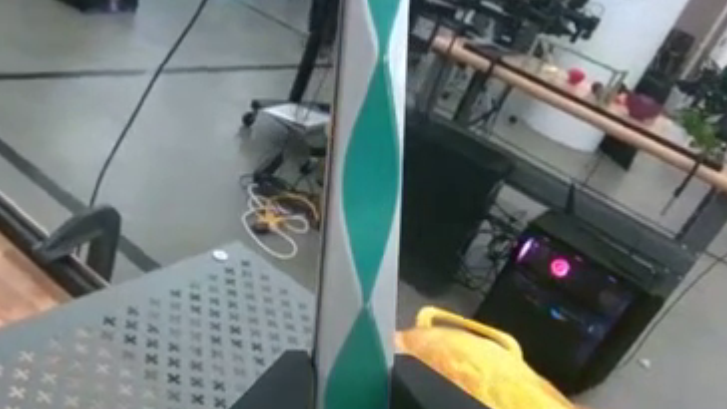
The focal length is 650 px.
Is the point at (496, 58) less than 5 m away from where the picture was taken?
yes
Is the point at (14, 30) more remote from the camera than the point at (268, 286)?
yes
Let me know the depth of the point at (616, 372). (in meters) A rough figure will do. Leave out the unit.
2.7
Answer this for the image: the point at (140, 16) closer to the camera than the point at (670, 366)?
no
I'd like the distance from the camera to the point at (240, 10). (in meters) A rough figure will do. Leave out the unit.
5.7
